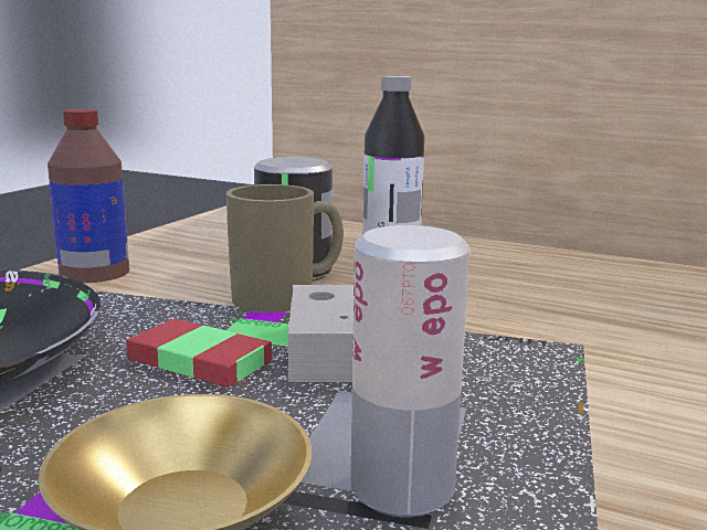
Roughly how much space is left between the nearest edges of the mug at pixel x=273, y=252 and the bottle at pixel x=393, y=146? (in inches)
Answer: 3.0
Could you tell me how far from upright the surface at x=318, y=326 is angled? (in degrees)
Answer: 90
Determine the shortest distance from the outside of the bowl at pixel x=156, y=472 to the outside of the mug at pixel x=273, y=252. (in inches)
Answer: 8.5
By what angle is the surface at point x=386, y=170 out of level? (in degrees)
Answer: 90
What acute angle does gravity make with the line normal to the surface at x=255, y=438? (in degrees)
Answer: 43
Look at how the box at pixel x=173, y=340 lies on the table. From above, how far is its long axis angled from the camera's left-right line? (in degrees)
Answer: 28
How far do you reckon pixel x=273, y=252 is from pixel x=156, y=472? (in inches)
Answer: 10.1
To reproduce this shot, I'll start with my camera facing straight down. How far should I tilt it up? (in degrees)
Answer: 73
